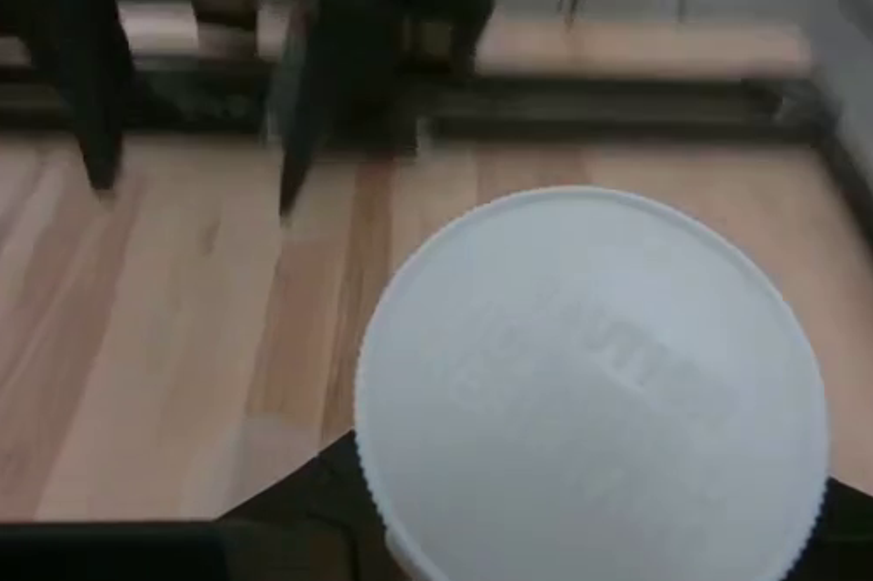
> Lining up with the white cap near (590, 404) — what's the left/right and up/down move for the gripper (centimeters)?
right by 0.1 cm, up by 2.5 cm
